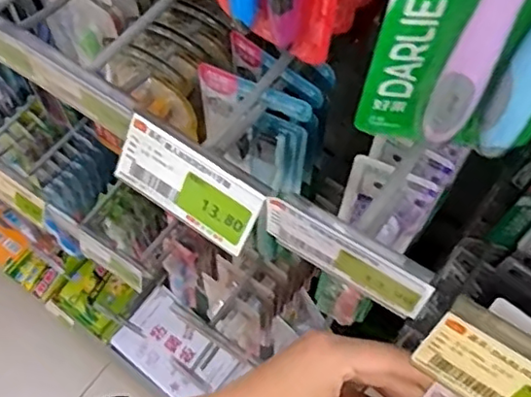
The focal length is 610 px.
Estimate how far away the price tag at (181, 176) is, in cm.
30.7
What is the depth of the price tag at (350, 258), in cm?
27.9
